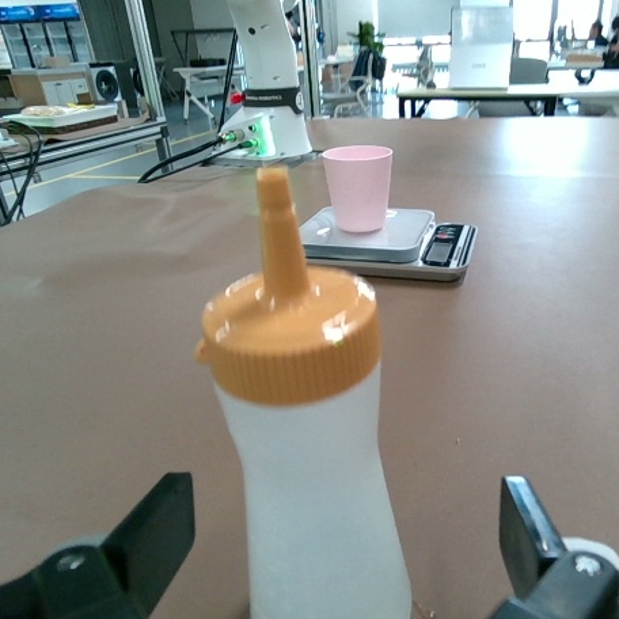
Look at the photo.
- Is the scale near (414, 246) less than 10 in away from the gripper tips or not?
- No
- Lateral offset, tool tip to the orange cap? Reply in plain English.
- Probably 0.6 in to the left.
- what is distance of the cup to the camera
Reply in plain English.
- It's 21.3 in away.
- Which vertical way does the arm shift, in its camera's picture, to aim straight at the orange cap? Reply in plain English.
- I'd say up.
